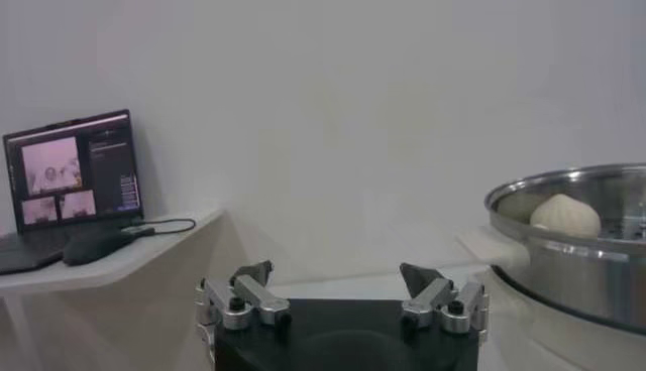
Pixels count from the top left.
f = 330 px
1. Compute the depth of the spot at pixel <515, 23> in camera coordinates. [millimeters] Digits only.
631
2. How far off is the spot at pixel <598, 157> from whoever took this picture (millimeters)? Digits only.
643
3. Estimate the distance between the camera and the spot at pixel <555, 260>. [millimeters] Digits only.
281
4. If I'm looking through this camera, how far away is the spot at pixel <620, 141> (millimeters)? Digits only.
633
